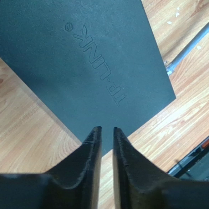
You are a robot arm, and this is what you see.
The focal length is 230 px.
Let me know the depth of the point at column 142, row 13. I need it in millimeters. Roughly is fine. Leave out the unit.
168
From where this photo was taken, how far away is the switch at pixel column 75, row 54? I need it in millimeters. Roughly is fine. Leave out the unit.
162
camera to the point at column 94, row 109 distance pls
I need it in millimeters. Roughly is fine. Leave out the unit.
193
Tell me the distance from the viewpoint to the point at column 84, row 93. I need it in millimeters. Roughly is fine. Leave out the unit.
181
Checking: how far is the point at column 96, row 117 from my camera right now? I need it in millimeters. Roughly is fine. Leave out the unit.
198
Is the point at column 103, row 134 in excess of 500 millimeters from the lens? True or false?
False
